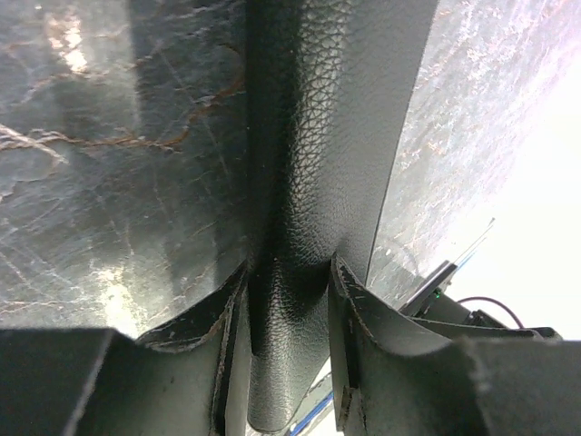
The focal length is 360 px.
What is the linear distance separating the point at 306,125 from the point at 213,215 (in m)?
0.056

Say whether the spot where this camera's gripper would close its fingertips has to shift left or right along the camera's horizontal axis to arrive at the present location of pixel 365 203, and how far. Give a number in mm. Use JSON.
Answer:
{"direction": "right", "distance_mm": 31}

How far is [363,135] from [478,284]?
82.7cm

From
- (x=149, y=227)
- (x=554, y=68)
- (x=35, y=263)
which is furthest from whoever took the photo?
(x=554, y=68)

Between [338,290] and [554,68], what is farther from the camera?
[554,68]

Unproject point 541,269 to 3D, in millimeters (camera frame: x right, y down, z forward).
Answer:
(496, 101, 711)

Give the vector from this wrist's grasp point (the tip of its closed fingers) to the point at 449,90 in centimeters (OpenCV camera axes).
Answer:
(10.8, -10.8, 9.5)

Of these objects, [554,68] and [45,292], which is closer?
[45,292]

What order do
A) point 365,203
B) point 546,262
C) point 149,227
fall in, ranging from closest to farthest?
point 149,227, point 365,203, point 546,262

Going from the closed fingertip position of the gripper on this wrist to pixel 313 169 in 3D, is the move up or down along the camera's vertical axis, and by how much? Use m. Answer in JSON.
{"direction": "up", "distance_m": 0.034}

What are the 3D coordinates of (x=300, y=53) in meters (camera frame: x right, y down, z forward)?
(0.001, -0.044, 0.094)

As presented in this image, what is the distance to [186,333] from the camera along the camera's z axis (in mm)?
74

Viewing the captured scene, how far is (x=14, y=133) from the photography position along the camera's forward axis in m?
0.080

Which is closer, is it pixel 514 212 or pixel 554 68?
pixel 554 68

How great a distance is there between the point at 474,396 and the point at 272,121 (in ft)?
0.289

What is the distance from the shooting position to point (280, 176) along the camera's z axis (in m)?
0.110

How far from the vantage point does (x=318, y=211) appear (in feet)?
0.399

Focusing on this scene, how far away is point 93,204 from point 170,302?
0.059m

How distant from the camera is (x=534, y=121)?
526mm

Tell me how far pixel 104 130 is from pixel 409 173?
0.720 ft

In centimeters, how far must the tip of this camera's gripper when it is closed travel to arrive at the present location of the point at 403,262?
25.9

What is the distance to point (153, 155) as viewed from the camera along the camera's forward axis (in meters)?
0.108

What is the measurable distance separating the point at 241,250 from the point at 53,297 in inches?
2.92

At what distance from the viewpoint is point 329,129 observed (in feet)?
0.355

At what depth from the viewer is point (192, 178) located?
12.2 centimetres

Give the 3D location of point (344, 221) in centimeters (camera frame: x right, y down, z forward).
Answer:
(1.9, 0.1, 13.8)

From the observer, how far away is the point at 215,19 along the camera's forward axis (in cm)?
10.1
